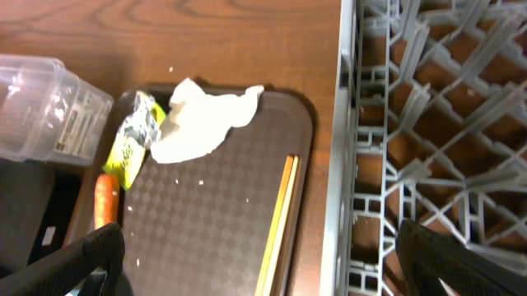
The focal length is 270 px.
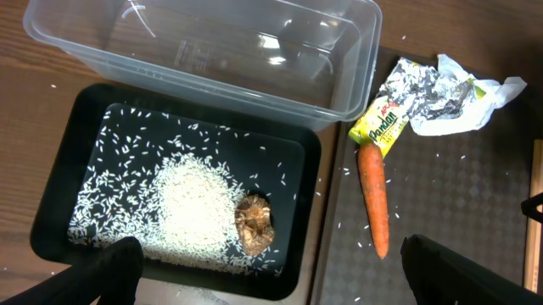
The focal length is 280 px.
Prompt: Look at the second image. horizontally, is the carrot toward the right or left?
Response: right

